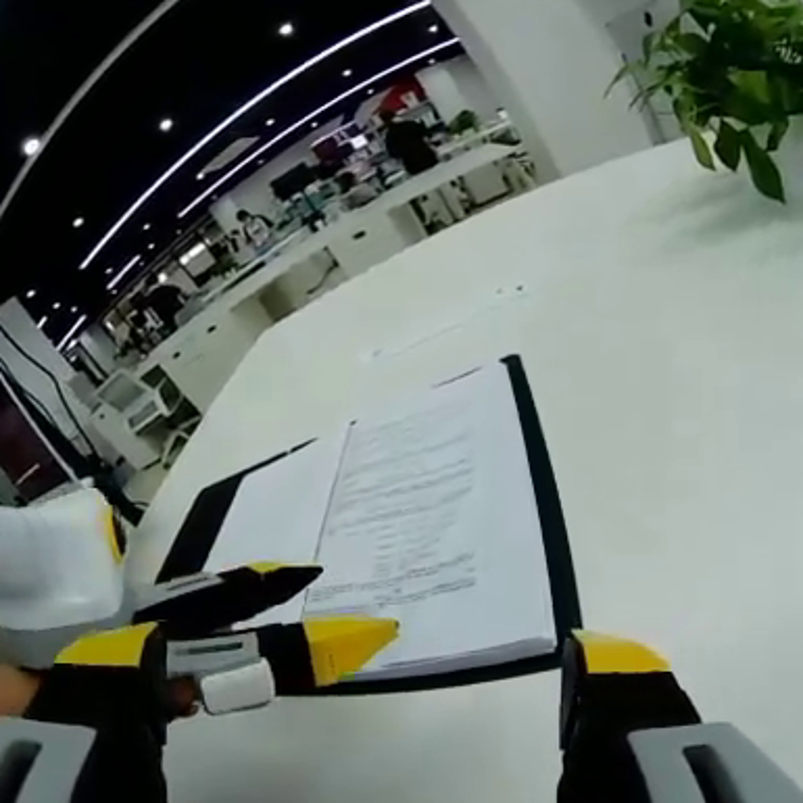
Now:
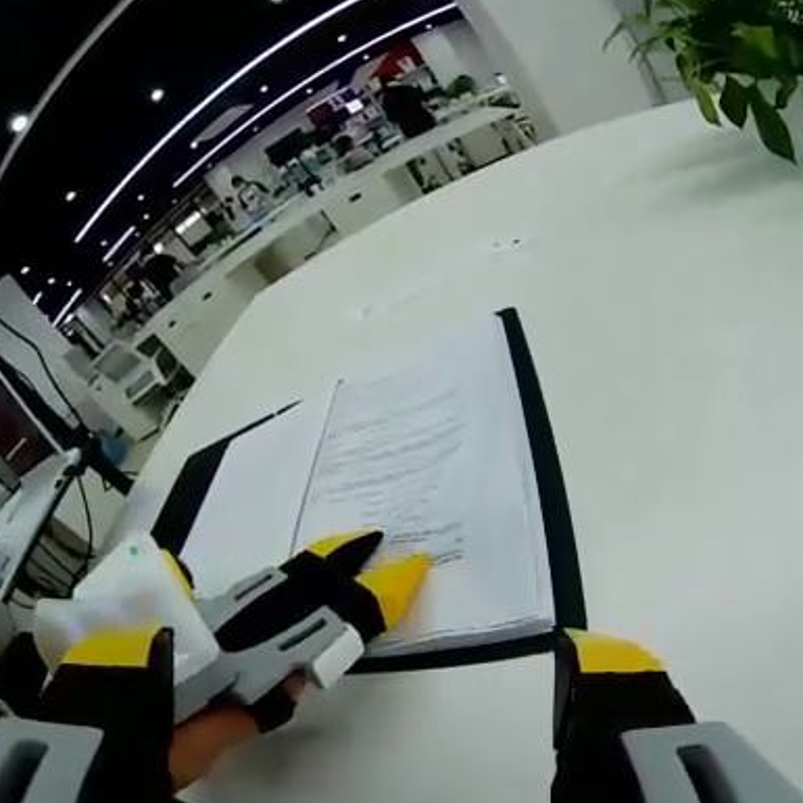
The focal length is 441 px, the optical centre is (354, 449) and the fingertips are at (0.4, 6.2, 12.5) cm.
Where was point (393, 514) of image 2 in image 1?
[406, 547]
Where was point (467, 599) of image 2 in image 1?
[476, 623]
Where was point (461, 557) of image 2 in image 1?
[472, 585]
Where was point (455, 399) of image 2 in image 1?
[466, 442]
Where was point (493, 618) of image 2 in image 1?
[500, 640]
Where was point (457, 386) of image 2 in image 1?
[468, 431]
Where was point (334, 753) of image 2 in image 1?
[344, 766]
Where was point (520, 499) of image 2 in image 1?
[525, 533]
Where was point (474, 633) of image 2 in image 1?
[482, 653]
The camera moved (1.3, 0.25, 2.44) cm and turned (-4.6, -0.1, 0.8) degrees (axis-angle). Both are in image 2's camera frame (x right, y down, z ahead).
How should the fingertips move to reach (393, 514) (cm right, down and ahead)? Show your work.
Match in image 1: (406, 547)
Lens distortion: too large to triangulate
Estimated depth ~ 29.1 cm
Right of the camera = (x - centre x) * depth / focal length = (393 - 354) * 29.1 / 441 = 2.6 cm
Down from the camera = (y - centre y) * depth / focal length = (514 - 449) * 29.1 / 441 = 4.3 cm
From the fingertips = (right, down, depth) - fingertips = (2.6, 4.3, 29.1) - (0.4, 6.2, 12.5) = (2.2, -1.9, 16.6) cm
Is that point where the fingertips would close? no
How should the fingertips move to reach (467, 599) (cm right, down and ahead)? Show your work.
Match in image 1: (476, 623)
Lens distortion: too large to triangulate
Estimated depth ~ 21.4 cm
Right of the camera ~ 5.8 cm
Down from the camera ~ 7.8 cm
From the fingertips = (right, down, depth) - fingertips = (5.8, 7.8, 21.4) - (0.4, 6.2, 12.5) = (5.4, 1.6, 8.9) cm
Is that point where the fingertips would close? no
